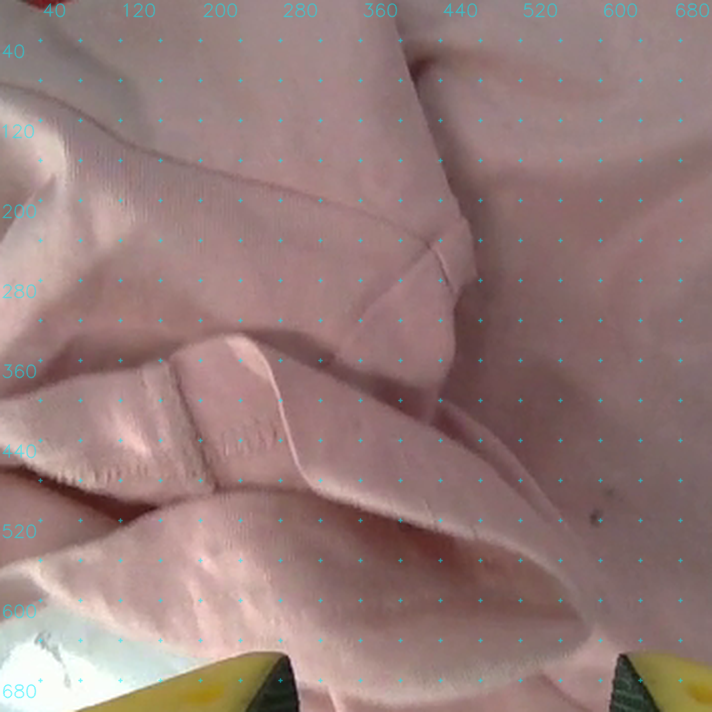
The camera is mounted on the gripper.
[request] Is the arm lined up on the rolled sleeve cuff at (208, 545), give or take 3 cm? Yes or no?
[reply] no
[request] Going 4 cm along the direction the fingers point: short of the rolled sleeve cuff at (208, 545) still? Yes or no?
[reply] yes
